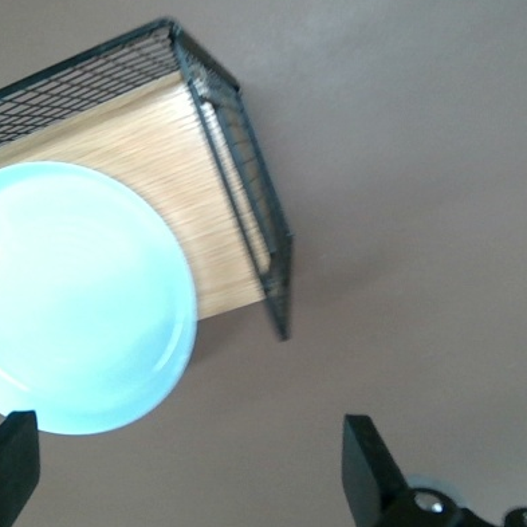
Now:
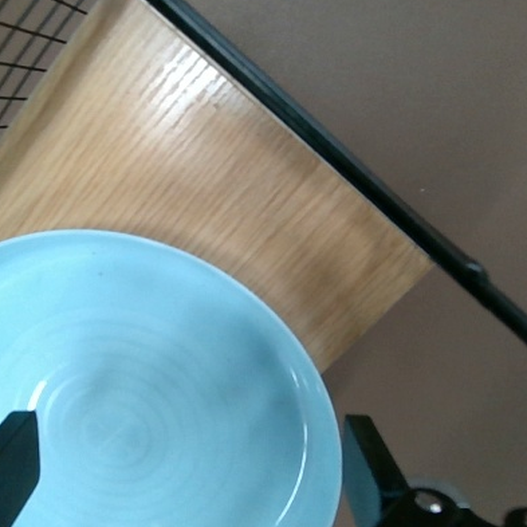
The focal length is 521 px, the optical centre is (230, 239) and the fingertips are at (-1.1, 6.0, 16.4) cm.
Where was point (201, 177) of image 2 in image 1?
[188, 185]
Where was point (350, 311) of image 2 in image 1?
[229, 295]
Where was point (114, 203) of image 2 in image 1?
[136, 173]
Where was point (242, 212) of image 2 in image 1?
[199, 214]
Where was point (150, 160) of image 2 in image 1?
[167, 162]
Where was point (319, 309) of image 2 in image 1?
[214, 285]
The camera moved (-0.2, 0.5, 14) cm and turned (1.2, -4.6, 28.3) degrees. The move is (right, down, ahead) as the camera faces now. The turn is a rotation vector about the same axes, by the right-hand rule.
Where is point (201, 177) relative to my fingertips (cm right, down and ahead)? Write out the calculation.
In image 1: (188, 185)
Lens distortion: small
Corrected for the turn = (188, 185) rotated by (-1.2, 4.6, -28.3) degrees = (210, 212)
Disparity in y = 212 - 177 = 35 px
Pixels from centre = 212 - 239 = -27 px
Depth = (focal length * move down - pixels from centre * move ahead) / disparity = (521 * 0.5 - (-27) * 14) / 35 = (260.5 - (-378)) / 35 = 638.5 / 35 = 18.2 cm
Right of the camera = (x - centre x) * depth / focal length = (201 - 230) * 18.2 / 521 = -1.0 cm
Down from the camera = (y - centre y) * depth / focal length = (177 - 239) * 18.2 / 521 = -2.2 cm
From the fingertips = (right, down, depth) - fingertips = (-1.0, -2.2, 18.2) - (-1.1, 6.0, 16.4) = (0.1, -8.2, 1.8) cm
Would the fingertips close on that exact spot? no
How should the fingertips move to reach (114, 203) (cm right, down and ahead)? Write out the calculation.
In image 1: (136, 173)
Lens distortion: small
Corrected for the turn = (136, 173) rotated by (-1.2, 4.6, -28.3) degrees = (160, 226)
Disparity in x = 160 - 114 = 46 px
Pixels from centre = 160 - 230 = -70 px
Depth = (focal length * move right - pixels from centre * move ahead) / disparity = (521 * (-0.2) - (-70) * 14) / 46 = (-104.2 - (-980)) / 46 = 875.8 / 46 = 19.0 cm
Right of the camera = (x - centre x) * depth / focal length = (114 - 230) * 19.0 / 521 = -4.2 cm
Down from the camera = (y - centre y) * depth / focal length = (203 - 239) * 19.0 / 521 = -1.3 cm
From the fingertips = (right, down, depth) - fingertips = (-4.2, -1.3, 19.0) - (-1.1, 6.0, 16.4) = (-3.1, -7.3, 2.6) cm
Would the fingertips close on that exact spot? no
